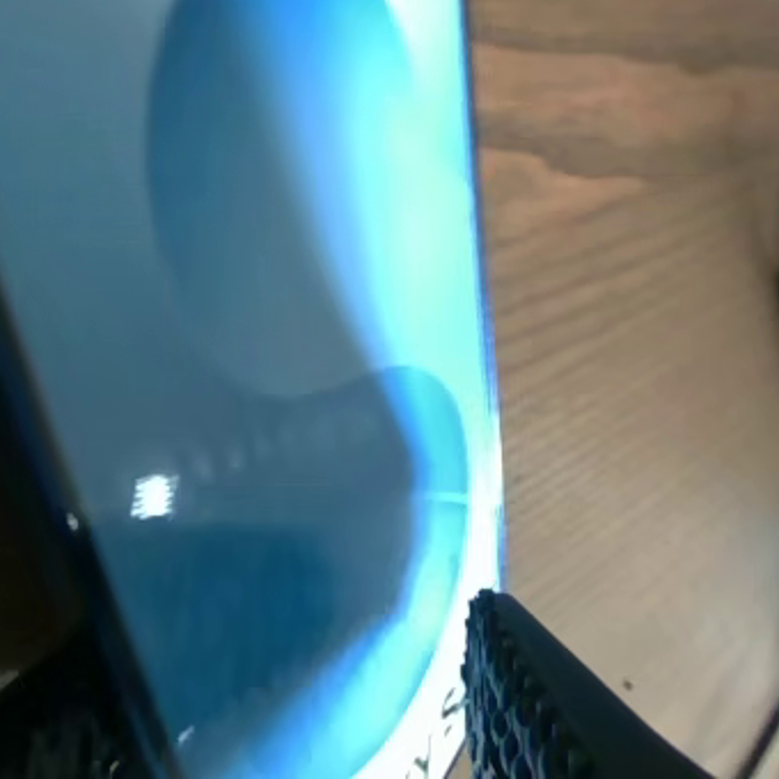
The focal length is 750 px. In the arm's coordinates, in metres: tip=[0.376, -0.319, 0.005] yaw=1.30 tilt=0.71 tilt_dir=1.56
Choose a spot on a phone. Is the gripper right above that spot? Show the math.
Phone: at (170, 124)
Going straight down, the gripper lands at: (309, 630)
Error right in the picture ≈ -0.015 m
Error up in the picture ≈ 0.061 m
Picture right, in the arm's axes = (cos(yaw), sin(yaw)) = (cos(1.30), sin(1.30)) = (0.267, 0.964)
Picture up, in the arm's axes = (-sin(yaw), cos(yaw)) = (-0.964, 0.267)
Move = error right × picture right + error up × picture up = -0.015 × (0.267, 0.964) + 0.061 × (-0.964, 0.267) = (-0.063, 0.002) m
Target = tip + move = (0.376, -0.319) + (-0.063, 0.002) = (0.313, -0.317) m
Distance to move = √((-0.063)² + 0.002²) = 0.063 m
Lined up (within 0.02 m)? 0.063 ≥ 0.02, so no
